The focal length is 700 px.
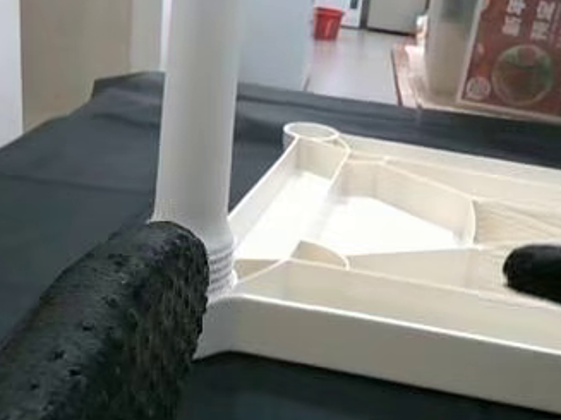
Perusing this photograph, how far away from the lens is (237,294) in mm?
369

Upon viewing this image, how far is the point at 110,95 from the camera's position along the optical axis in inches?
33.16

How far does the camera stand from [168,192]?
367 mm

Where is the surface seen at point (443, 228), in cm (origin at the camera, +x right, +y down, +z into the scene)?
(13.3, 1.6, 55.5)

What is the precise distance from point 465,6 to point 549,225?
0.558 metres

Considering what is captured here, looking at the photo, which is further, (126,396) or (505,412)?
(505,412)

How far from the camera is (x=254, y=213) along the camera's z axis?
0.509 metres

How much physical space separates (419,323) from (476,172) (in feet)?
0.900

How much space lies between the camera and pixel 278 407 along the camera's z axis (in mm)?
337

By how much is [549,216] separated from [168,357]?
514mm

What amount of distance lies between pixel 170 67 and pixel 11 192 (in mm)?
254

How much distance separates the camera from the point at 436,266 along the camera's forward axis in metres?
0.438

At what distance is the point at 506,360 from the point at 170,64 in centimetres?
22.7

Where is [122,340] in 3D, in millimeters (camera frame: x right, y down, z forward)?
(-16, 13, 73)

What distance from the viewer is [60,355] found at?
69mm

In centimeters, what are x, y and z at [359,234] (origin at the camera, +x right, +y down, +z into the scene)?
(6.2, 1.9, 53.5)

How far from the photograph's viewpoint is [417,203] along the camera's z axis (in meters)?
0.581

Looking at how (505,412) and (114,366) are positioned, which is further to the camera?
(505,412)

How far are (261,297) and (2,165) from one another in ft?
1.103

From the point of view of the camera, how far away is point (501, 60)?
98.8 cm
